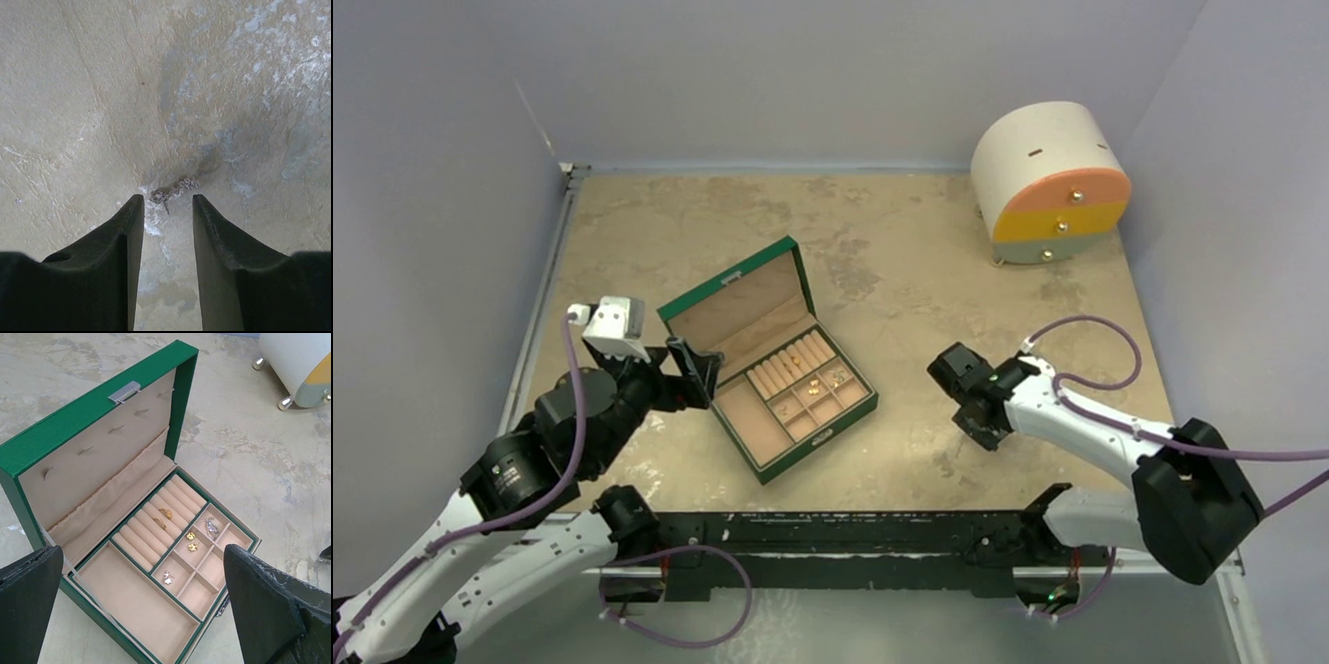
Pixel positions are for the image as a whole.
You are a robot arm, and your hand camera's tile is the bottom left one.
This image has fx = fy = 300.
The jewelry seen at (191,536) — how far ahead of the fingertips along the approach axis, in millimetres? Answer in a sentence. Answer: The gripper's remaining advance to be level with the jewelry seen at (191,536) is 160mm.
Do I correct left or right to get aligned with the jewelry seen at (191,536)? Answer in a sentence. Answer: Horizontally, the jewelry seen at (191,536) is offset from the gripper to the right.
